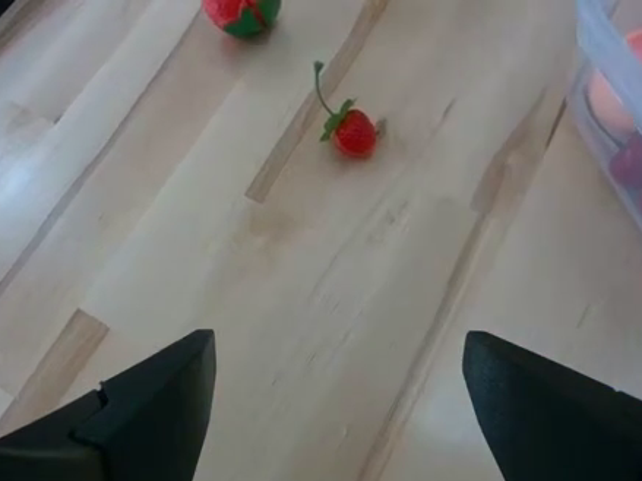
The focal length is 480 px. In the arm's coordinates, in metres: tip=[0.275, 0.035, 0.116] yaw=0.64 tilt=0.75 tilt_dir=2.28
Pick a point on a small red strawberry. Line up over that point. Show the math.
Small red strawberry: pixel (350, 129)
Where the gripper would land: (337, 410)
Error right in the image ≈ 0.011 m
Error up in the image ≈ 0.139 m
Image right, in the arm's axes = (cos(yaw), sin(yaw)) = (cos(0.64), sin(0.64)) = (0.802, 0.597)
Image up, in the arm's axes = (-sin(yaw), cos(yaw)) = (-0.597, 0.802)
Move = error right · image right + error up · image up = 0.011 · (0.802, 0.597) + 0.139 · (-0.597, 0.802) = (-0.074, 0.118) m
New position = tip + move = (0.275, 0.035) + (-0.074, 0.118) = (0.201, 0.153) m
Length of the move = √((-0.074)² + 0.118²) = 0.139 m
Lined up to begin with (within 0.02 m)? 0.139 ≥ 0.02, so no
